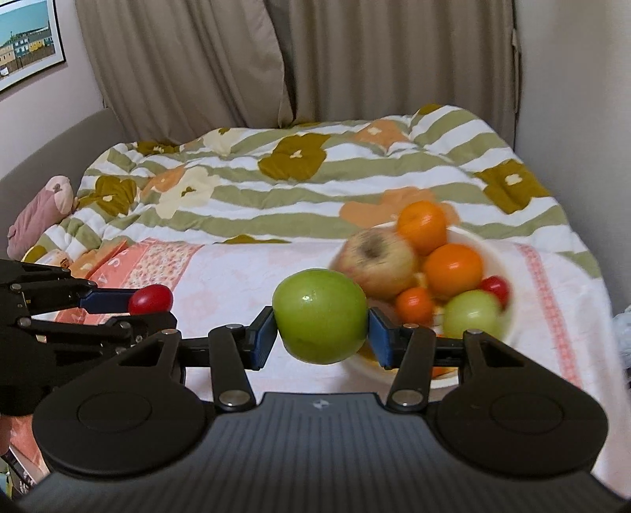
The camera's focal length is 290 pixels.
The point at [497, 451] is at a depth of 1.4 inches.
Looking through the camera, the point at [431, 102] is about 45.7 inches away.
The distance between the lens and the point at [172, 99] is 51.0 inches.
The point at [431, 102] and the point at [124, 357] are 55.1 inches apart.
